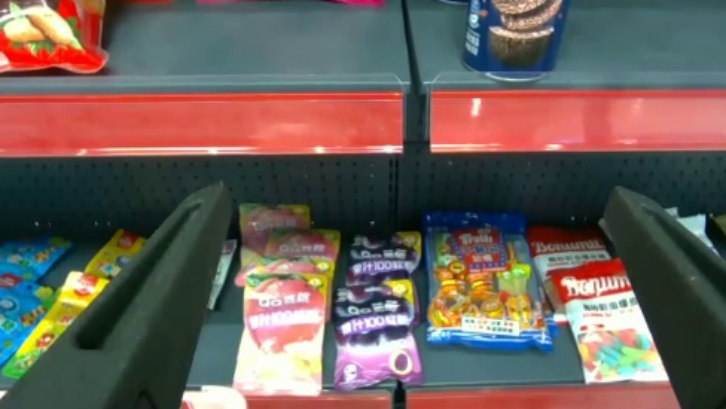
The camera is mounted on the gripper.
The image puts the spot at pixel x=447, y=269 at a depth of 0.679 metres.
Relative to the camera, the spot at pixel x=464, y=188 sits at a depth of 0.747 metres.
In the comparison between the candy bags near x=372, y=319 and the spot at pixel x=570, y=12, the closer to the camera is the spot at pixel x=570, y=12.
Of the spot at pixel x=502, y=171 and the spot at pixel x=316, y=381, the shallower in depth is the spot at pixel x=316, y=381.
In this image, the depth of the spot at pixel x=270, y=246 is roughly 0.754 metres.
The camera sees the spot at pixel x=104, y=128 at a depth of 0.335 metres.
